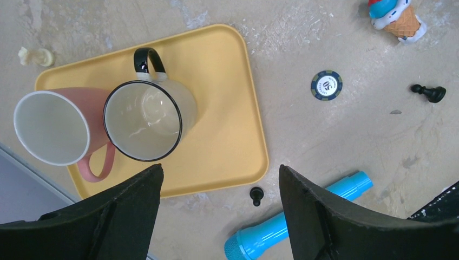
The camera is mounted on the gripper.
Q: To get the black screw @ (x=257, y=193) over to the mug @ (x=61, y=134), would it have to go right or left in the image?
A: left
Q: right or left: where does the mug have to go to get to the yellow tray @ (x=217, y=160)?
A: right
Q: would the gripper's fingertips end up short of the black screw after going 2 inches forward?
A: Yes.
